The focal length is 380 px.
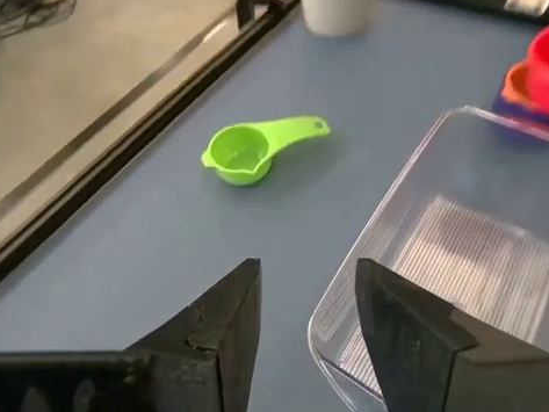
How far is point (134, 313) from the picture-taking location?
0.331 meters

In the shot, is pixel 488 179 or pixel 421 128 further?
pixel 421 128

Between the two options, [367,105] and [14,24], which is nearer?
[367,105]

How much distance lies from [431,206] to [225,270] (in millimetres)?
208

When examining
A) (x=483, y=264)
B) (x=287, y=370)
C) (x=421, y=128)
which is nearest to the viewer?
(x=287, y=370)

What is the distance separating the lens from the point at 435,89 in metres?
0.459

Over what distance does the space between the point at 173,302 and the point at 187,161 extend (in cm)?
16.3

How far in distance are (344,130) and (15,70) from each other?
7.792ft

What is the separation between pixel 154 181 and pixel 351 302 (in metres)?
0.243

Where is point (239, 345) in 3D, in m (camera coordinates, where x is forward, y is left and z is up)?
(0.074, 0.007, -0.027)

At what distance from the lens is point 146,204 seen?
396mm

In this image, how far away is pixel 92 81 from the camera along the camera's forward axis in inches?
78.33

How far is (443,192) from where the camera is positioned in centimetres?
37.4

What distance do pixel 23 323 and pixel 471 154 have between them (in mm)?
432

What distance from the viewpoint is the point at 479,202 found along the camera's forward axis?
14.31 inches

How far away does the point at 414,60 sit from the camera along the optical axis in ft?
1.623

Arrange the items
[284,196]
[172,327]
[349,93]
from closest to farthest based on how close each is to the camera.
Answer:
[172,327]
[284,196]
[349,93]

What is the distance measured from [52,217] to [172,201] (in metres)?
0.120

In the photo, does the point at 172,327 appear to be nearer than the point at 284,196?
Yes

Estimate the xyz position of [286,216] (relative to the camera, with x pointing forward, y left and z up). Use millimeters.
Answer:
(373, -11, -10)

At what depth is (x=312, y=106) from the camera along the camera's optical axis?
0.460 metres

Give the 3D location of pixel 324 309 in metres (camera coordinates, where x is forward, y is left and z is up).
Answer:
(0.225, -0.030, -0.062)

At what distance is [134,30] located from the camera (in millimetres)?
2226
